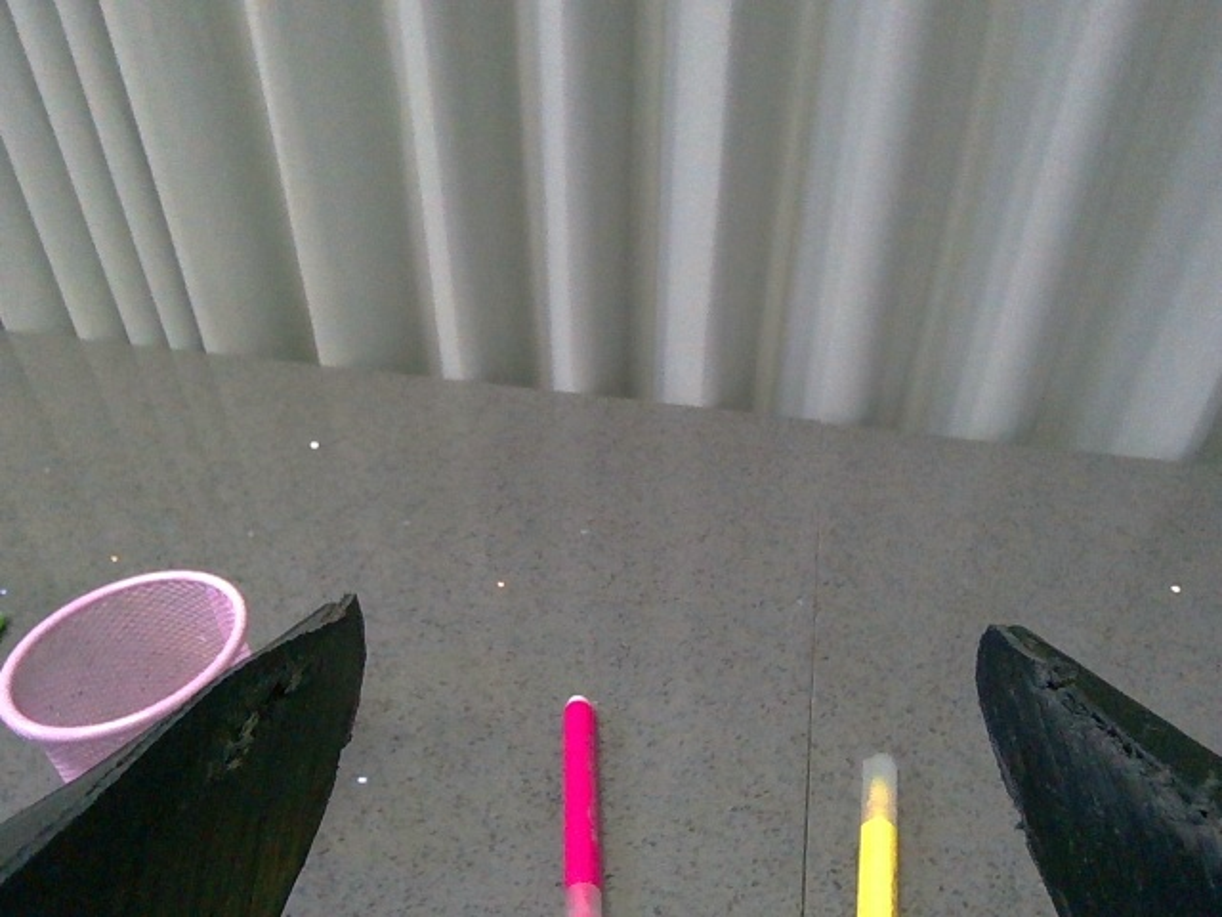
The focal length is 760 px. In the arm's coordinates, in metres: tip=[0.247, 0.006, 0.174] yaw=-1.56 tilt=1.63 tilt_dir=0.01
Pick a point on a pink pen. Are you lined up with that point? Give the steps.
Pink pen: at (583, 864)
Where the gripper would land if lowered straight down: below the picture
Gap right in the picture ≈ -0.027 m
Gap up in the picture ≈ 0.128 m
Picture right, in the arm's axes = (cos(yaw), sin(yaw)) = (cos(-1.56), sin(-1.56)) = (0.011, -1.000)
Picture up, in the arm's axes = (-sin(yaw), cos(yaw)) = (1.000, 0.011)
Move = gap right * picture right + gap up * picture up = -0.027 * (0.011, -1.000) + 0.128 * (1.000, 0.011) = (0.128, 0.028) m
New position = tip + move = (0.247, 0.006) + (0.128, 0.028) = (0.375, 0.034) m
Length of the move = sqrt(0.128^2 + 0.028^2) = 0.131 m
Lined up (within 0.02 m)? 0.131 >= 0.02, so no
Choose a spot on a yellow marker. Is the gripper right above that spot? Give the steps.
Yellow marker: at (881, 778)
Where the gripper would land if lowered straight down: below the picture
Gap right in the picture ≈ 0.111 m
Gap up in the picture ≈ 0.171 m
Picture right, in the arm's axes = (cos(yaw), sin(yaw)) = (cos(-1.56), sin(-1.56)) = (0.011, -1.000)
Picture up, in the arm's axes = (-sin(yaw), cos(yaw)) = (1.000, 0.011)
Move = gap right * picture right + gap up * picture up = 0.111 * (0.011, -1.000) + 0.171 * (1.000, 0.011) = (0.172, -0.109) m
New position = tip + move = (0.247, 0.006) + (0.172, -0.109) = (0.419, -0.103) m
Length of the move = sqrt(0.172^2 + (-0.109)^2) = 0.204 m
Lined up (within 0.02 m)? 0.204 >= 0.02, so no
